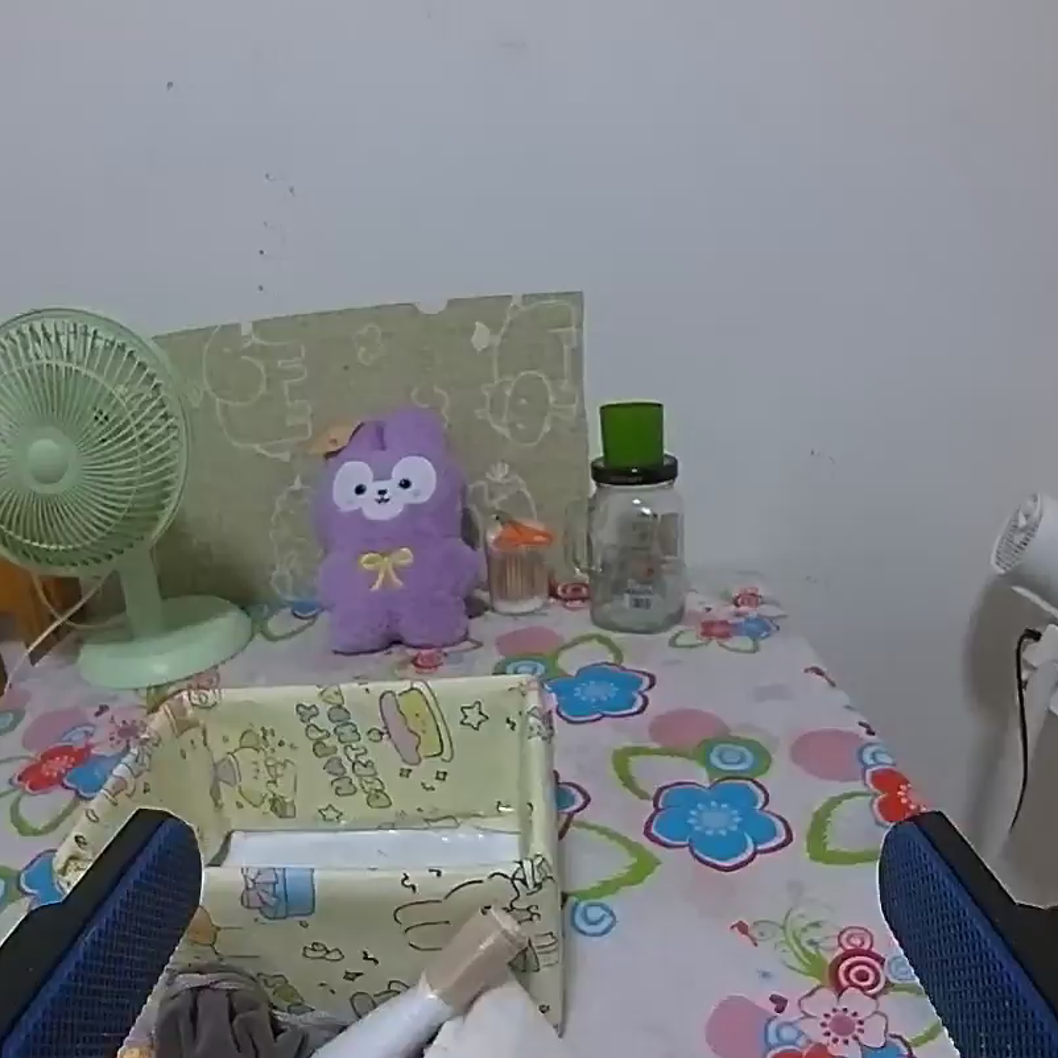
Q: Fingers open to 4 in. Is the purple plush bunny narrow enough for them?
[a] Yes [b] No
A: b
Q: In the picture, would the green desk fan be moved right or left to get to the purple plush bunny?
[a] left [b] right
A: b
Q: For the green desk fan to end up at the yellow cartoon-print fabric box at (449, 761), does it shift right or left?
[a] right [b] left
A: a
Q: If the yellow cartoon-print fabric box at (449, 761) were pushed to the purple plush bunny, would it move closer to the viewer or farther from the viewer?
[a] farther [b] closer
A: a
